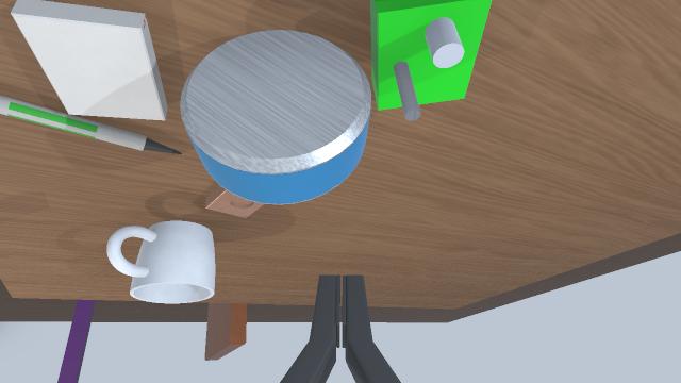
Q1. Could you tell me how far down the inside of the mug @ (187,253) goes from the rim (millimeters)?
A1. About 58mm.

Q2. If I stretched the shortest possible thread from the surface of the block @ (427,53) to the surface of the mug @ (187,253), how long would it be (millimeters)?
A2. About 230mm.

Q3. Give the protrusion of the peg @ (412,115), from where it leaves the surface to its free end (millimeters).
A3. About 31mm.

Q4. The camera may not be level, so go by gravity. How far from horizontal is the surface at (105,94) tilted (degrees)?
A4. About 0°.

